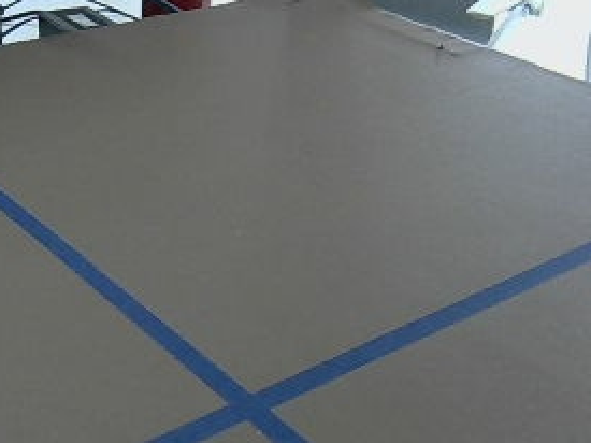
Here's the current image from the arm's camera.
* **the spot at (353, 420) distance from viewpoint:** 0.35 meters
* **true distance the spot at (82, 151) to the spot at (400, 220):** 0.18 meters
* **distance camera to the spot at (534, 319):** 0.43 meters
* **estimated depth of the spot at (108, 409):** 0.35 meters
* **straight-line distance the spot at (452, 325) to the spot at (108, 409):** 0.15 meters
* **nearer of the spot at (82, 151) and the spot at (452, 325):** the spot at (452, 325)
